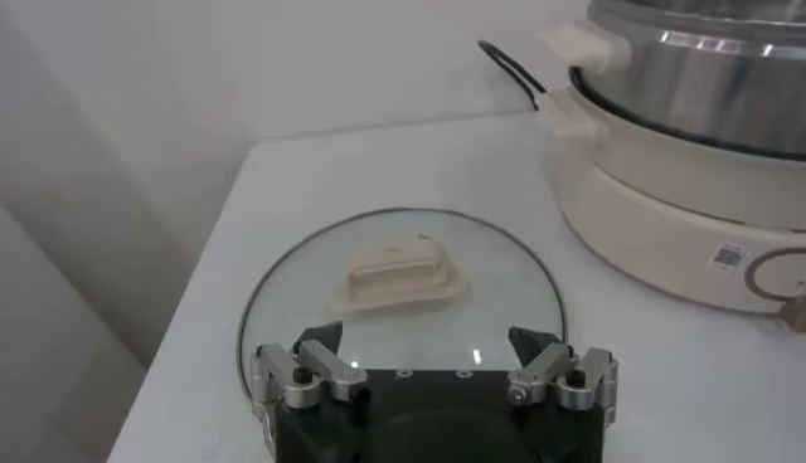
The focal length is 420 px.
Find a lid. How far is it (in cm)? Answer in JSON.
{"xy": [441, 329], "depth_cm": 33.7}
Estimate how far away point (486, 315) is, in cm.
34.5
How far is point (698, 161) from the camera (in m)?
0.279
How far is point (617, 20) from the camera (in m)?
0.292
